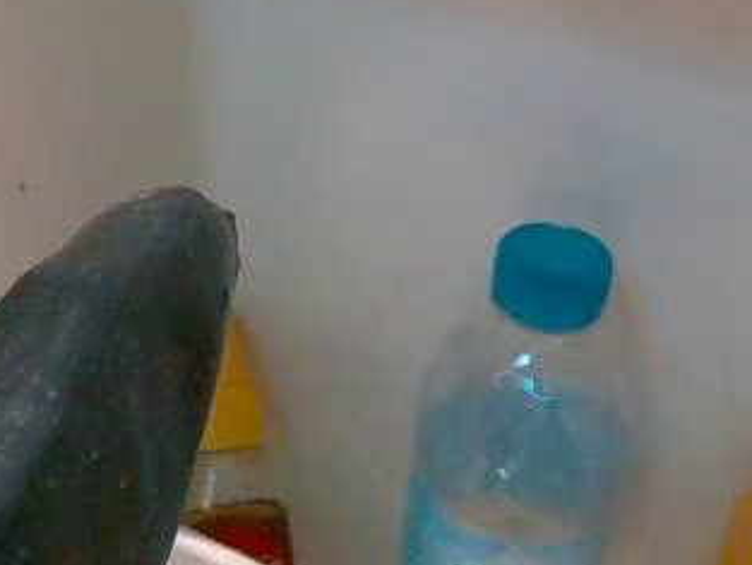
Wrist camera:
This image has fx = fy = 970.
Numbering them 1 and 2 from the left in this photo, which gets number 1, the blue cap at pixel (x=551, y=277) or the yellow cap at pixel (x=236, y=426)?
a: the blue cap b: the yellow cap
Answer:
b
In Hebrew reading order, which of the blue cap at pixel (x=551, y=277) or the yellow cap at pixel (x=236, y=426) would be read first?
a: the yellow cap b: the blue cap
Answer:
b
